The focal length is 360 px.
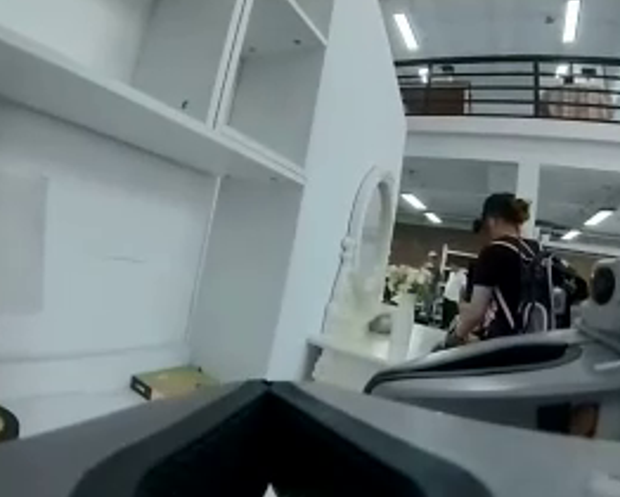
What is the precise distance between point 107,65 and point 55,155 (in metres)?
0.19

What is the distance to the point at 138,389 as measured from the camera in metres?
0.67

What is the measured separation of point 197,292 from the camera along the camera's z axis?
0.83 m

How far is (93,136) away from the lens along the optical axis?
21.21 inches

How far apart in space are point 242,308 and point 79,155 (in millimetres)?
458

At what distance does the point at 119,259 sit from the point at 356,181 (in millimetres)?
1218

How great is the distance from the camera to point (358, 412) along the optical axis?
91 mm

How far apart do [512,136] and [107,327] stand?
3971mm

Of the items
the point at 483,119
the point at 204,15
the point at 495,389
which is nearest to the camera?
the point at 495,389

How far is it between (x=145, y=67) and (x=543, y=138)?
3.93 m

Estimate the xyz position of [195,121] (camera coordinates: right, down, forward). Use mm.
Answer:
(-153, -170, 443)

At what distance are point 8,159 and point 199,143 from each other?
308 millimetres

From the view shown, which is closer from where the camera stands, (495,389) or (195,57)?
(495,389)

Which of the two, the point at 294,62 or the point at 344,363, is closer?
the point at 294,62

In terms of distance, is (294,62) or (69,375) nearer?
(69,375)

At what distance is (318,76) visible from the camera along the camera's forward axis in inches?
28.19

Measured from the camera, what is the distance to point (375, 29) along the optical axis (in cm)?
160.7

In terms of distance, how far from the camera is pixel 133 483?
5.1cm

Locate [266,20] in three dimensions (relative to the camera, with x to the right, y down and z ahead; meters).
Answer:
(-0.080, -0.465, 0.635)

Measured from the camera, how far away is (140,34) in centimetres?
55.7

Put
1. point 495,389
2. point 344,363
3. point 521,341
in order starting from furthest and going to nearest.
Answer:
1. point 344,363
2. point 521,341
3. point 495,389

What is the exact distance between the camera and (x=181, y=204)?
752 millimetres

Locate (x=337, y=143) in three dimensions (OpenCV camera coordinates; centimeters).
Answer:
(11.5, -42.2, 140.2)
